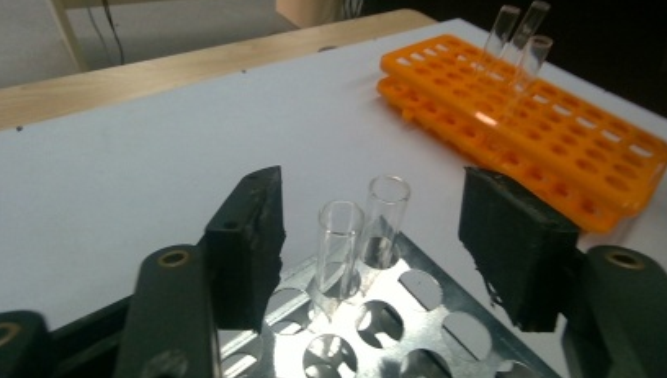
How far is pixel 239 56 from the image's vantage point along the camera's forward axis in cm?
44.8

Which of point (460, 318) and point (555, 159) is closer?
point (460, 318)

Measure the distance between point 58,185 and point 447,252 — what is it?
0.913 feet

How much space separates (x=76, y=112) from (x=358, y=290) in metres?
0.338

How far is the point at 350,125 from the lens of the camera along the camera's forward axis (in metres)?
0.342

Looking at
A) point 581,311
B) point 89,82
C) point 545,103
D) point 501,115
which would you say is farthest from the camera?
point 89,82

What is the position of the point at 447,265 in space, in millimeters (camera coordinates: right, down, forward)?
(79, 53, 245)

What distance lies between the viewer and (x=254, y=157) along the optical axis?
29.4 cm

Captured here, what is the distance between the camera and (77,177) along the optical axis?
0.256 meters

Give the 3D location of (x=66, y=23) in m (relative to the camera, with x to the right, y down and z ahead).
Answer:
(-0.932, -0.577, 1.235)

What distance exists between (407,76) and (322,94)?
0.092 meters

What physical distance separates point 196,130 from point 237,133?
3.5 cm

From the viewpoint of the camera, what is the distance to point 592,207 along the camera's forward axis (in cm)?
27.0

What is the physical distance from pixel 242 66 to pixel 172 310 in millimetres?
421

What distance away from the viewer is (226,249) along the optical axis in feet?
0.236

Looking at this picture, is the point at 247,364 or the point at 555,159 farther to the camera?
the point at 555,159

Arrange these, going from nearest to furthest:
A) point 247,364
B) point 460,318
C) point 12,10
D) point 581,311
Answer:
point 581,311 < point 247,364 < point 460,318 < point 12,10

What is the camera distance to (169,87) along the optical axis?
1.251 ft

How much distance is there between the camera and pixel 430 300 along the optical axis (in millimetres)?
142

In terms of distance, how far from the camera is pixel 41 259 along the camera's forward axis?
21.0 cm

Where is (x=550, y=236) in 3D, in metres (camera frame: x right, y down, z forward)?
(0.044, 0.010, 0.071)

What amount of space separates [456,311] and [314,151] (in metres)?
0.199

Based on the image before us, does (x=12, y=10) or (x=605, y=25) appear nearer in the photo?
(x=605, y=25)
